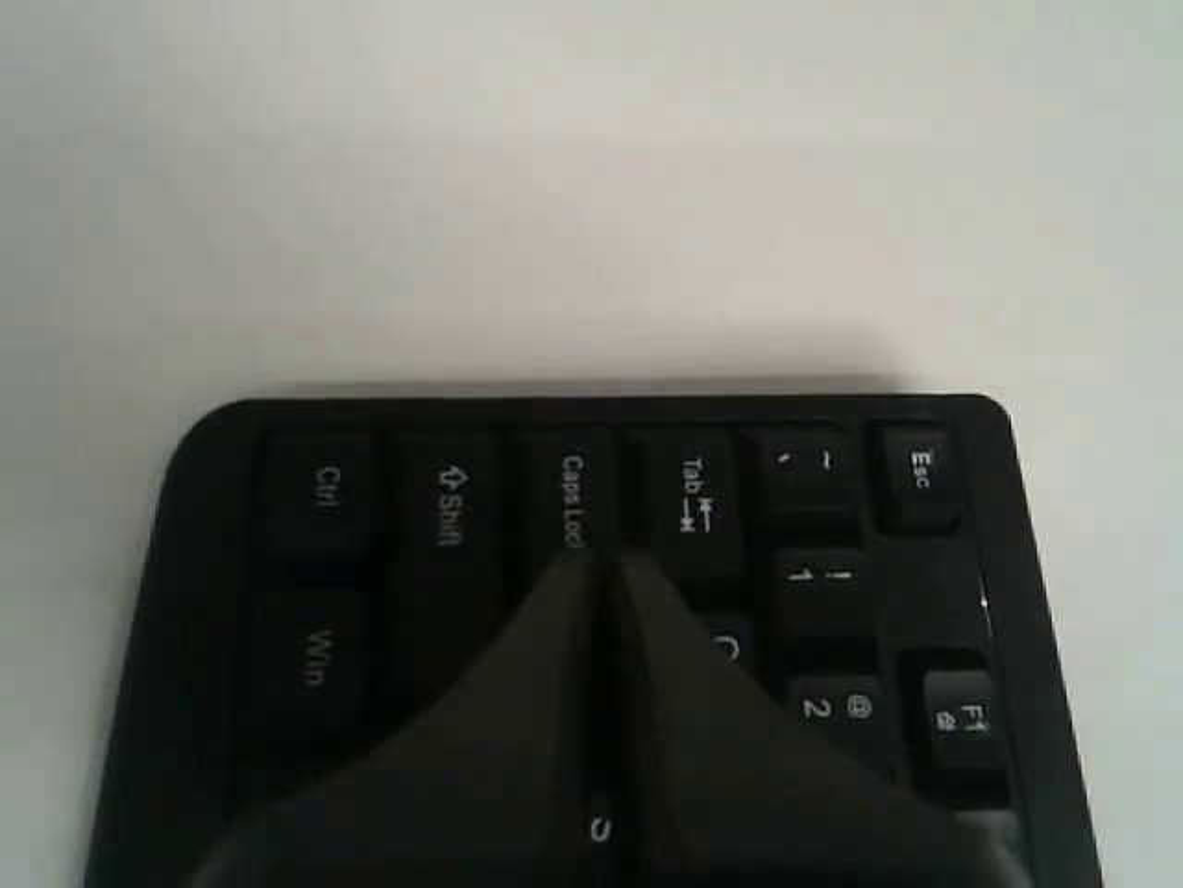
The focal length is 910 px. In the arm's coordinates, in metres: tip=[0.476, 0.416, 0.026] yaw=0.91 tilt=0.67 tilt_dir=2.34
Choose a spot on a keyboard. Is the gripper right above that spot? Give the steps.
Keyboard: pixel (843, 537)
Going straight down, the gripper lands at: (574, 667)
Gap right in the picture ≈ 0.040 m
Gap up in the picture ≈ 0.020 m
Picture right, in the arm's axes = (cos(yaw), sin(yaw)) = (cos(0.91), sin(0.91)) = (0.614, 0.790)
Picture up, in the arm's axes = (-sin(yaw), cos(yaw)) = (-0.790, 0.614)
Move = gap right · picture right + gap up · picture up = 0.040 · (0.614, 0.790) + 0.020 · (-0.790, 0.614) = (0.009, 0.044) m
Target = tip + move = (0.476, 0.416) + (0.009, 0.044) = (0.485, 0.460) m
Length of the move = √(0.009² + 0.044²) = 0.045 m
Lined up (within 0.02 m)? 0.045 ≥ 0.02, so no
